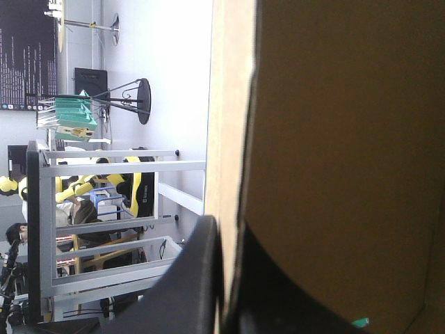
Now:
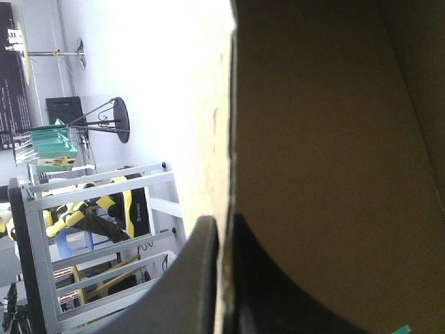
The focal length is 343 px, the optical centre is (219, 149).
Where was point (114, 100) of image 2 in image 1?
[140, 81]
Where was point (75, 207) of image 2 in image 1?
[86, 178]
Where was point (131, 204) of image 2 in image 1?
[139, 185]
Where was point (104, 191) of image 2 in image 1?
[116, 169]
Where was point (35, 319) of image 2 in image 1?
[31, 278]
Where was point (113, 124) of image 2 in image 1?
[135, 104]
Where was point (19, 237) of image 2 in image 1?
[30, 199]
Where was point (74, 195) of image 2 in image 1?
[86, 168]
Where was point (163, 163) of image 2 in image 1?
[177, 151]
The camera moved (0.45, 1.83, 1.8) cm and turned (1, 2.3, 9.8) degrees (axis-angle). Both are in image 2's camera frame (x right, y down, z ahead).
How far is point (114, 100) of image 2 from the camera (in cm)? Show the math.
In image 1: (140, 81)
Lens distortion: small
With the camera's turn undone = (140, 81) rotated by (-1, -2.3, -9.8) degrees = (116, 102)
Disparity in x = 116 − 114 = 2 px, too small to triangulate
Estimated depth ≈ 394.8 cm
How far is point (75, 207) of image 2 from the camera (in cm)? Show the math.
In image 1: (86, 178)
Lens distortion: small
With the camera's turn undone = (86, 178) rotated by (-1, -2.3, -9.8) degrees = (77, 208)
Disparity in x = 77 − 75 = 2 px, too small to triangulate
Estimated depth ≈ 346.9 cm
